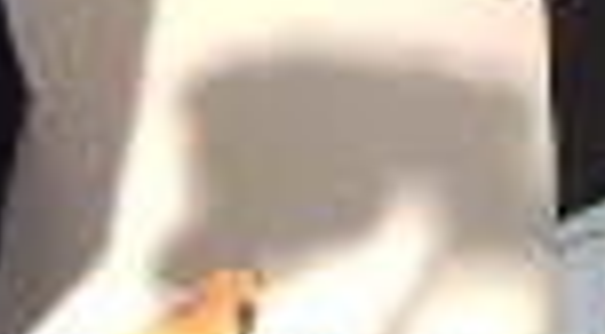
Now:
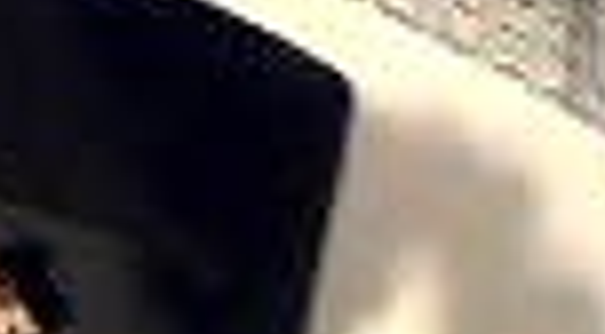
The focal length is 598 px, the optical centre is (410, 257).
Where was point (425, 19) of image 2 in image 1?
out of view
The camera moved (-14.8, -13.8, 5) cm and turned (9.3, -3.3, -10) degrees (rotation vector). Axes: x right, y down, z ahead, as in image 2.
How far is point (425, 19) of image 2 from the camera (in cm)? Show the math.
In image 1: out of view, so can't triangulate
Estimated depth: about 109.1 cm
